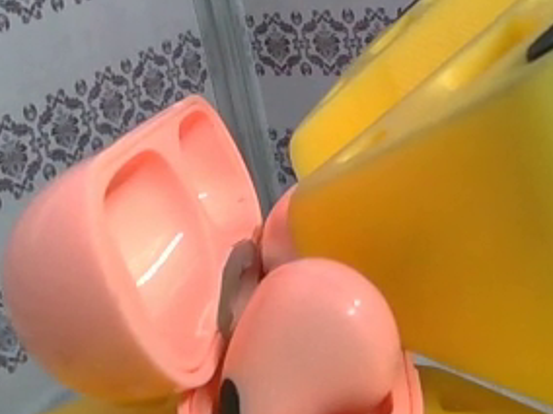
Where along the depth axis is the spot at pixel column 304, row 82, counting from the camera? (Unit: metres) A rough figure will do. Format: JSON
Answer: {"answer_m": 0.81}
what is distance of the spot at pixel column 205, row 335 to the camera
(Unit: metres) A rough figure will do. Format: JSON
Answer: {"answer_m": 0.07}
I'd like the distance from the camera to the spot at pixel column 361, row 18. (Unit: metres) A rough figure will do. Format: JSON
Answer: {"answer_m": 0.73}
